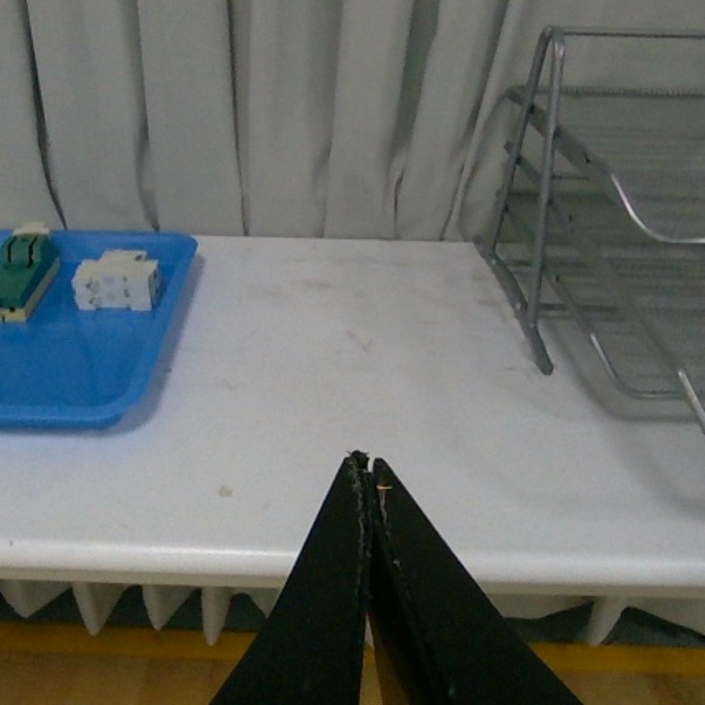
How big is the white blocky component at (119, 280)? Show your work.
Real span: about 8.2 cm
Endpoints: (73, 280), (159, 280)
Span in the image = 159 - 73 = 86 px
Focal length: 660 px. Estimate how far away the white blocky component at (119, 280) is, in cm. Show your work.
Distance from the camera = focal length * real span / span in the image = 660 * 8.2 / 86 = 62.9 cm
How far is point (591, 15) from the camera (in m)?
0.627
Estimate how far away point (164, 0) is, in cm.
63.6
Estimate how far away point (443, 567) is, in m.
0.075
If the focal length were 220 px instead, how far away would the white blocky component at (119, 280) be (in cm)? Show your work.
Distance from the camera = focal length * real span / span in the image = 220 * 8.2 / 86 = 21.0 cm
